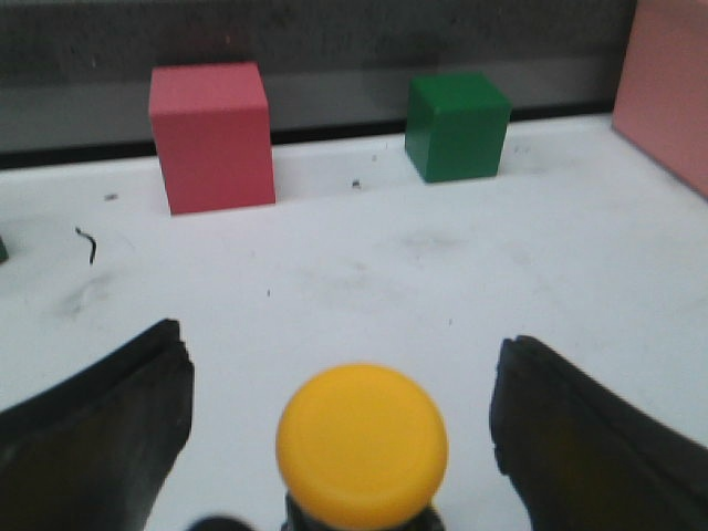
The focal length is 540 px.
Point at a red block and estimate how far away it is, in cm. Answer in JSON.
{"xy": [210, 121], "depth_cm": 28.3}
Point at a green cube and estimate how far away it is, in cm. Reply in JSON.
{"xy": [458, 111], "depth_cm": 31.8}
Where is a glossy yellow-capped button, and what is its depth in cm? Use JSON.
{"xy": [362, 439], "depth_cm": 11.8}
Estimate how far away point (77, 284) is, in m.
0.266
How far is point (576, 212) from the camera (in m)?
0.326
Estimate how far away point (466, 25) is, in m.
0.358
